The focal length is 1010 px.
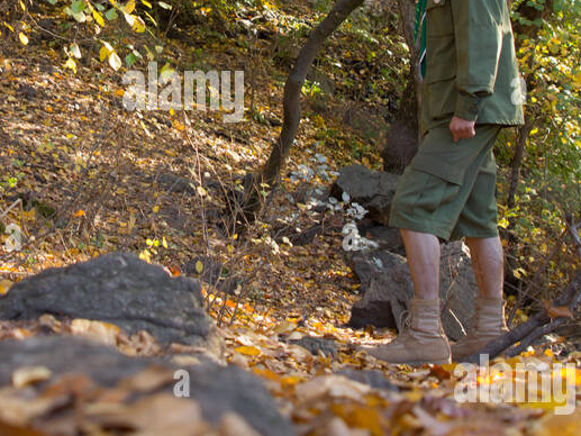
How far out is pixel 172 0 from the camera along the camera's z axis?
12055mm

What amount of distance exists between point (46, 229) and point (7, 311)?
8.56 feet

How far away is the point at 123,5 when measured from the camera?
4.74 metres

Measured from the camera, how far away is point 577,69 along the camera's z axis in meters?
9.75

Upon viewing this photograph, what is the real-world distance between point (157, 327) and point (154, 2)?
29.1 feet

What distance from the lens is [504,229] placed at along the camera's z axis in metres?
8.65

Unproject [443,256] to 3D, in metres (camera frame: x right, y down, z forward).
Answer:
(1.08, 0.27, 7.43)

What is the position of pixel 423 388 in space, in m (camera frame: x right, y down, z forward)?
(0.44, 0.57, 3.56)

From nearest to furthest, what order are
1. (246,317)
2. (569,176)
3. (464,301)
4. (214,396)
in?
(214,396) → (246,317) → (464,301) → (569,176)

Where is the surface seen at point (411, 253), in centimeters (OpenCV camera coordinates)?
(50, 14, 433)

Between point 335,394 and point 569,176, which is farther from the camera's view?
point 569,176

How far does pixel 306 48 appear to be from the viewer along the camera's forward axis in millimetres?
9230

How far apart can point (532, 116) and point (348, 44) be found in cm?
365

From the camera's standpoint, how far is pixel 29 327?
126 inches

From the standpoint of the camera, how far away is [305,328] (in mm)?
6058

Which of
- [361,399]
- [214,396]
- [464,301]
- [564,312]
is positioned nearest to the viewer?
[214,396]

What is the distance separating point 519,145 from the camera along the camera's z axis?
921 cm

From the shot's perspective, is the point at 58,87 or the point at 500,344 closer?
the point at 500,344

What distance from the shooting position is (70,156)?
840cm

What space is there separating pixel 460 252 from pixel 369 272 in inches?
36.7

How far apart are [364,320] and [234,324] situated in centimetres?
181

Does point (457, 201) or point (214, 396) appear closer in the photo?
point (214, 396)

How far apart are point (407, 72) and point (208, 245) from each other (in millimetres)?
6666
